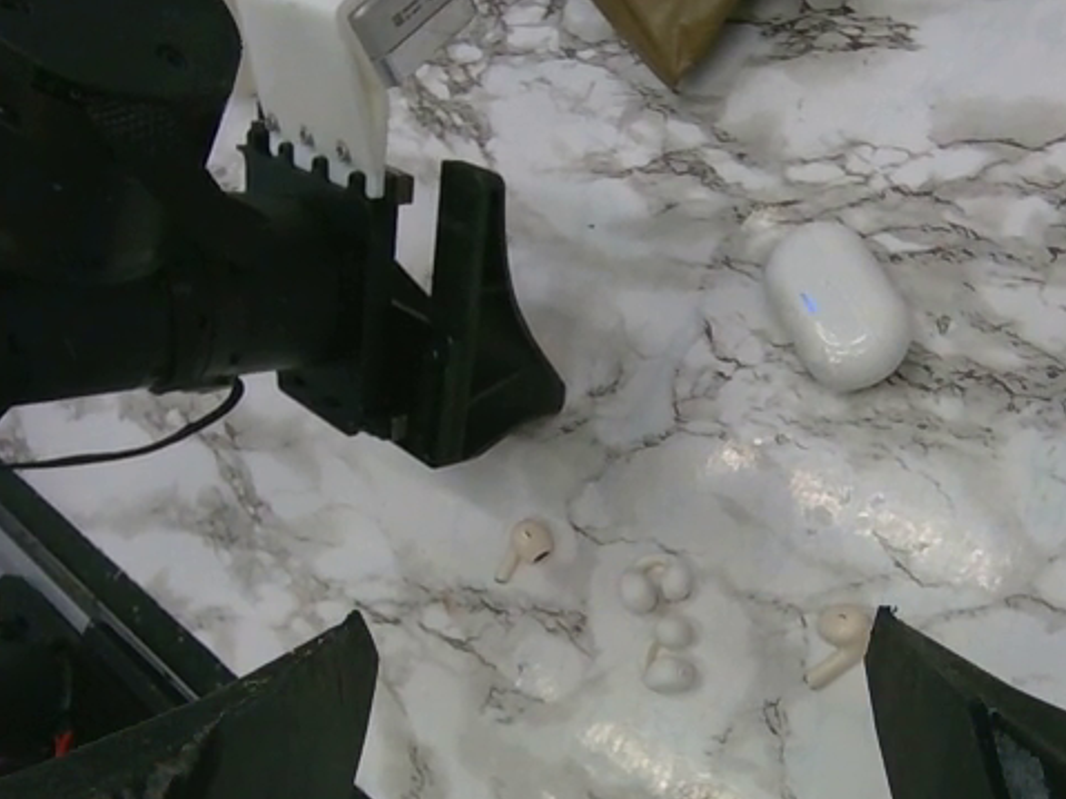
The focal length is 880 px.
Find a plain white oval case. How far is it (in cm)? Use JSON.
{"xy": [837, 303], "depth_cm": 30.4}
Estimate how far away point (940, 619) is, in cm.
29.0
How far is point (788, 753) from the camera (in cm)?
30.3
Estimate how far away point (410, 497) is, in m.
0.406
